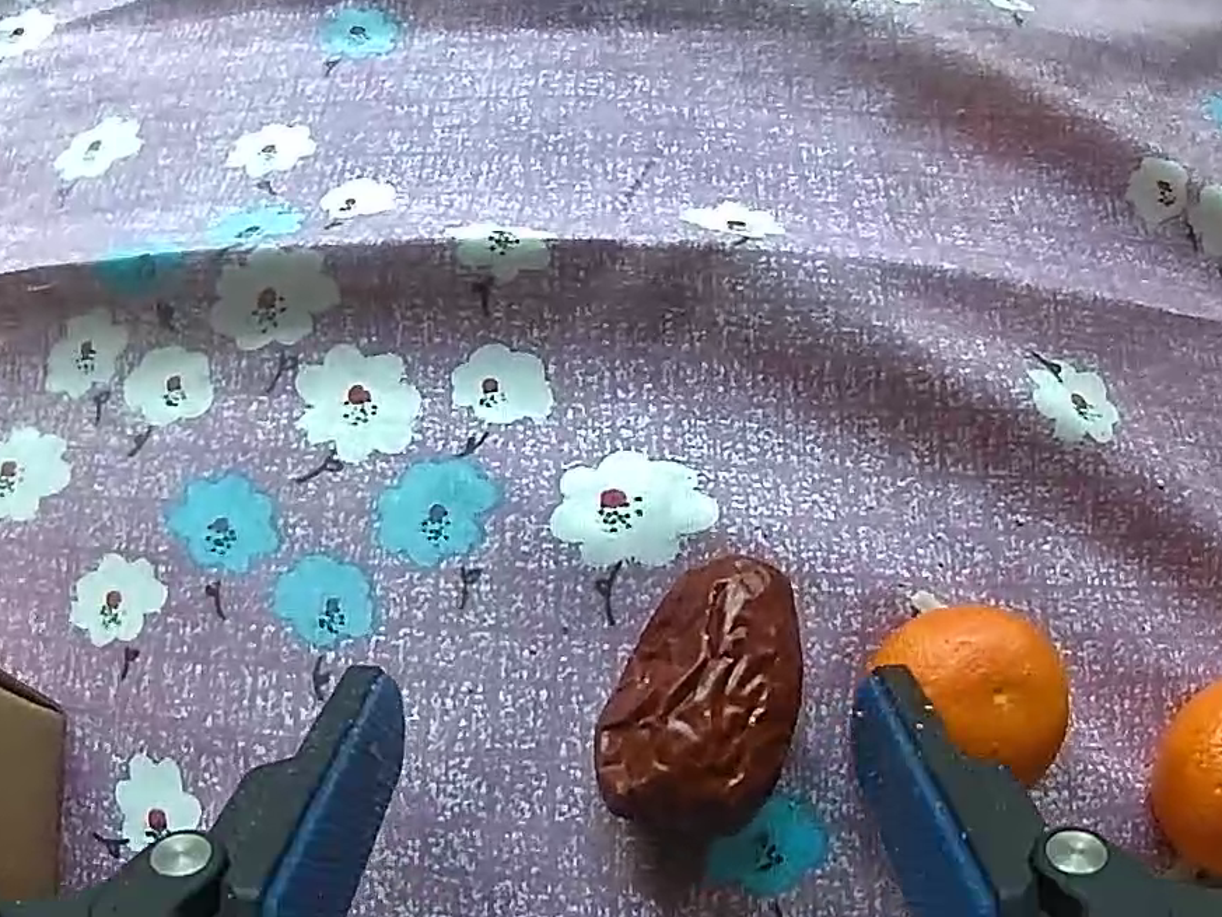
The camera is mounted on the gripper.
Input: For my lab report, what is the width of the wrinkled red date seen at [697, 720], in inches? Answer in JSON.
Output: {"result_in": 1.0}
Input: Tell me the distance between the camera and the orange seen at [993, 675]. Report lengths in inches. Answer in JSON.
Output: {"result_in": 4.7}
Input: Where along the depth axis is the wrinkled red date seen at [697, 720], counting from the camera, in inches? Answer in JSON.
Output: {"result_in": 4.5}
